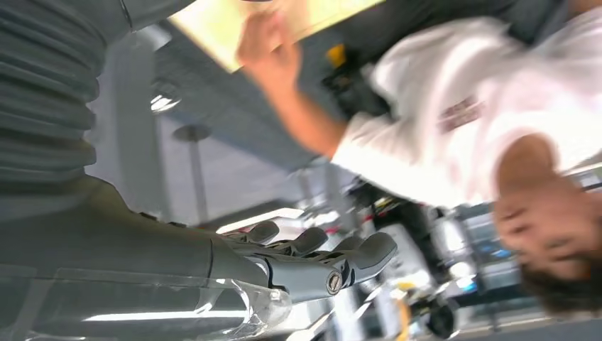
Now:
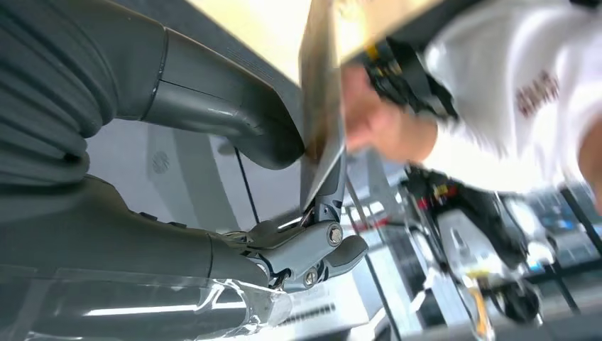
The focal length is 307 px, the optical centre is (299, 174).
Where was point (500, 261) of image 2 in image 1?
[428, 277]
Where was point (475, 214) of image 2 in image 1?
[411, 229]
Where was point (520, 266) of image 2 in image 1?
[447, 284]
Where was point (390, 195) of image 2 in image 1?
[341, 204]
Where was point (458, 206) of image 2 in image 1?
[398, 221]
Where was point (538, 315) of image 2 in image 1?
[455, 331]
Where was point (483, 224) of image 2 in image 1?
[417, 240]
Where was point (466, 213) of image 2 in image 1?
[403, 228]
